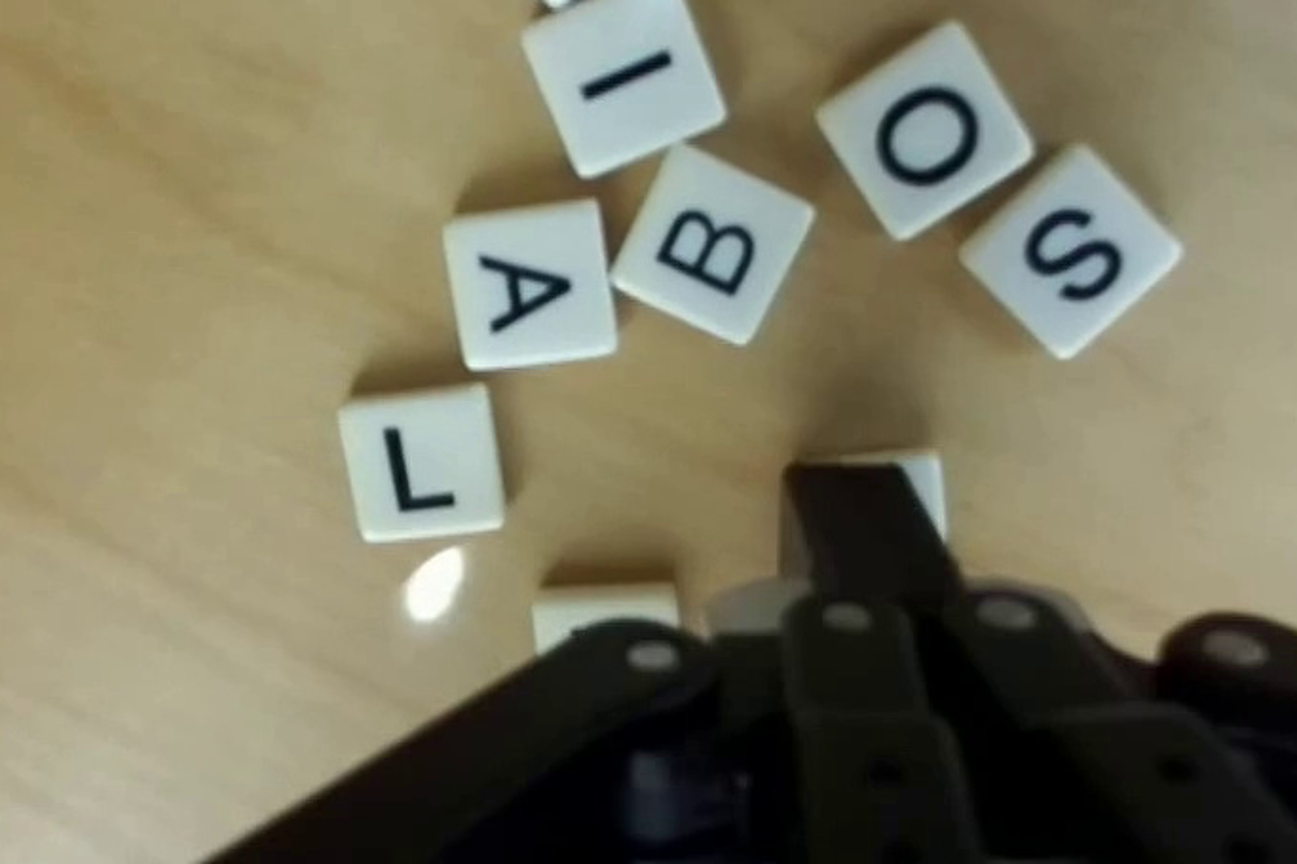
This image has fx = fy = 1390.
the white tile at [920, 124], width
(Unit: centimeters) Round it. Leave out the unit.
2
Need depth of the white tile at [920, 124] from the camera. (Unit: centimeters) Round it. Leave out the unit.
16
